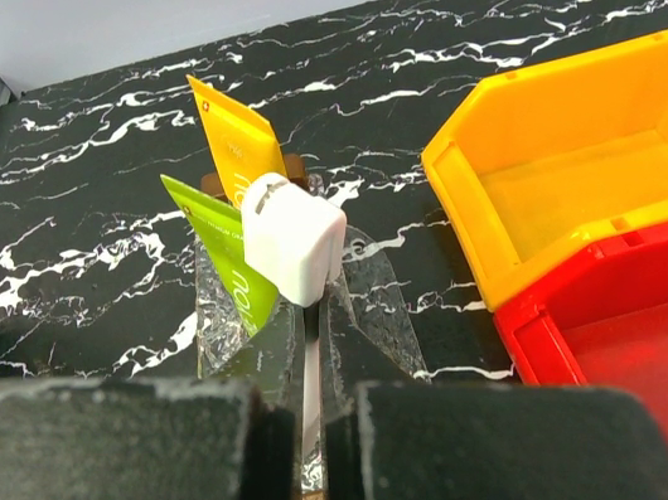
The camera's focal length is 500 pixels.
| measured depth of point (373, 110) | 0.404 metres |
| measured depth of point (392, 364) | 0.090 metres |
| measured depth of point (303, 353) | 0.096 metres |
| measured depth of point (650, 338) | 0.272 metres |
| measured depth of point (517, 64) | 0.409 metres |
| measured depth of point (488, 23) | 0.445 metres |
